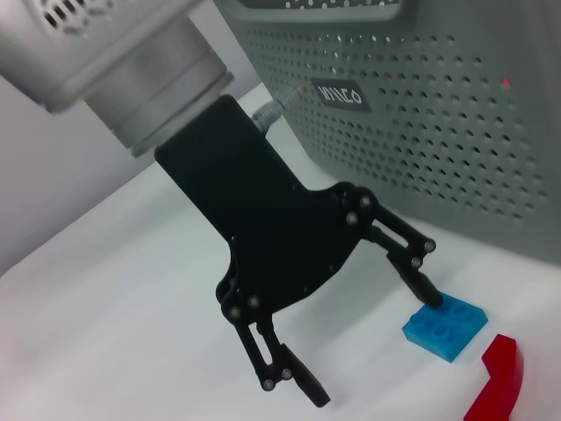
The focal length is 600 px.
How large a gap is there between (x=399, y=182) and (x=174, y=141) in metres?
0.172

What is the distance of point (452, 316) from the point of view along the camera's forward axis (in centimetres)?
31.2

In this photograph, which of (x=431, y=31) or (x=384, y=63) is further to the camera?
(x=384, y=63)

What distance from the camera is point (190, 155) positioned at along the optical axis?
9.73 inches

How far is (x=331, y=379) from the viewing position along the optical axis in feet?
1.089

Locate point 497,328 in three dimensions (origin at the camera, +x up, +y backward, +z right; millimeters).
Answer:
(-60, -304, 110)

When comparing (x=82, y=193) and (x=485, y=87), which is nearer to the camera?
(x=485, y=87)

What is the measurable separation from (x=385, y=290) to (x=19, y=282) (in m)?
0.455

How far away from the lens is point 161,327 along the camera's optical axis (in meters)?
0.453

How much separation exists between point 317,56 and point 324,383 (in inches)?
7.25

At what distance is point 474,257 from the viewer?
0.347 metres

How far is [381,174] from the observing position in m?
0.383

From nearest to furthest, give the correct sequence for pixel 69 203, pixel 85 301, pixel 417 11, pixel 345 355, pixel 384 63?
pixel 417 11
pixel 384 63
pixel 345 355
pixel 85 301
pixel 69 203

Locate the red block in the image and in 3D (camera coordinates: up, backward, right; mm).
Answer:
[494, 387], at (-79, -268, 95)

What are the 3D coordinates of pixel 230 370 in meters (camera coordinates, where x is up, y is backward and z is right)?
(-0.102, -0.379, -0.032)

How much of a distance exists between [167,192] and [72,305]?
0.504 feet

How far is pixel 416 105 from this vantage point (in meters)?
0.298

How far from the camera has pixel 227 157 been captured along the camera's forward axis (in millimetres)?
250

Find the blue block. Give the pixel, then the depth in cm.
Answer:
(445, 322), 31.2 cm
